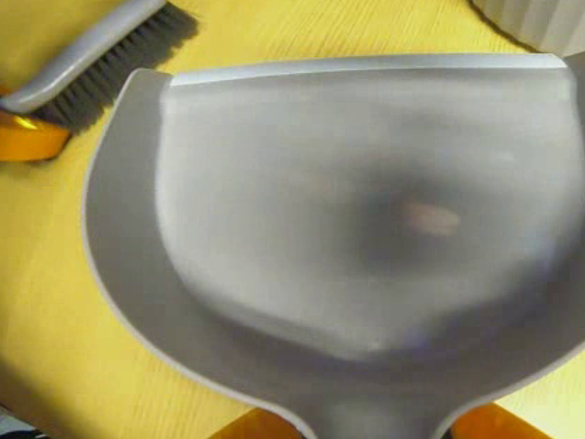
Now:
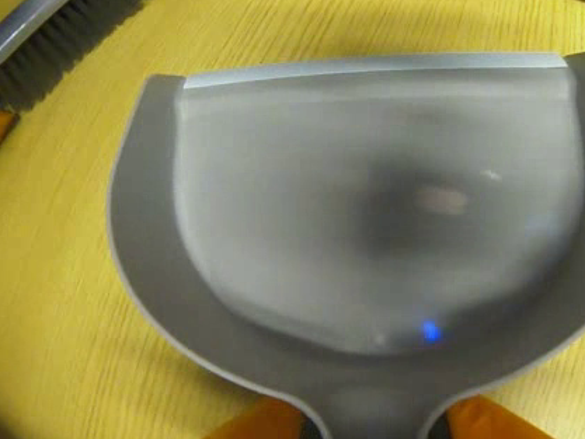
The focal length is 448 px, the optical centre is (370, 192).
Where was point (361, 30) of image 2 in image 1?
hidden
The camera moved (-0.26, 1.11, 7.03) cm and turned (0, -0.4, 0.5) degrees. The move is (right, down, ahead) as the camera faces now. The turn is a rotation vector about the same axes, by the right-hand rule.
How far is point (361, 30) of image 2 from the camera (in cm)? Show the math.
Same point in image 1: hidden, so can't triangulate
Depth ≈ 21.2 cm
